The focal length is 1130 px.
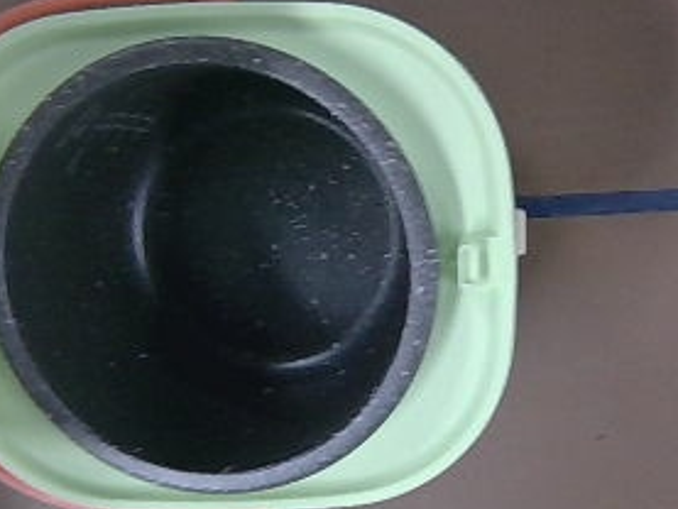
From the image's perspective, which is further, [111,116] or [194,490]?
[111,116]

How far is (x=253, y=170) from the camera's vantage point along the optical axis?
0.48 metres

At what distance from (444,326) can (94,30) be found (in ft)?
0.50

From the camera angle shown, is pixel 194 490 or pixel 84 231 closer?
pixel 194 490

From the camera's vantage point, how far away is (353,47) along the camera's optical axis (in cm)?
37.6

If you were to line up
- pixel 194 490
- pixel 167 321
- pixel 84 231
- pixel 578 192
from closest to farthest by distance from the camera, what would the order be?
pixel 194 490 → pixel 84 231 → pixel 167 321 → pixel 578 192

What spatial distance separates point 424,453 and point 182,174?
16.6 centimetres

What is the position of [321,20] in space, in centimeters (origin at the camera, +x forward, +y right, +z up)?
(37.5, -0.5, 7.5)

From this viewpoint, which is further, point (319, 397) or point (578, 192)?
point (578, 192)

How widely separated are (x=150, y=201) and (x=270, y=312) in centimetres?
6.6

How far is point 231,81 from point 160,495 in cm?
15.8

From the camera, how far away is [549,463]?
0.53m

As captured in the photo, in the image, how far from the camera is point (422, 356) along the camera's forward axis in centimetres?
36.6

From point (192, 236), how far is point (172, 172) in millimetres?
27

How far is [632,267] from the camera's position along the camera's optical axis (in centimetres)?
51.6

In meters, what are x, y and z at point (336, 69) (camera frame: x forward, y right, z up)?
(0.378, 0.000, 0.060)

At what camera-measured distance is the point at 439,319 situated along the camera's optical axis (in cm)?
38.3

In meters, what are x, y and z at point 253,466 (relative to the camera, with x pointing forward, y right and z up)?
(0.373, -0.028, -0.069)

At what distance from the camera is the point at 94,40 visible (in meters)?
0.39

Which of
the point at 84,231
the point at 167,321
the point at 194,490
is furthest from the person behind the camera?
the point at 167,321

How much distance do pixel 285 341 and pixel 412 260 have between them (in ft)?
0.43

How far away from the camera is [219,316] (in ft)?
1.60

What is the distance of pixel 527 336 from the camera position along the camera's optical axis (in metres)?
0.53
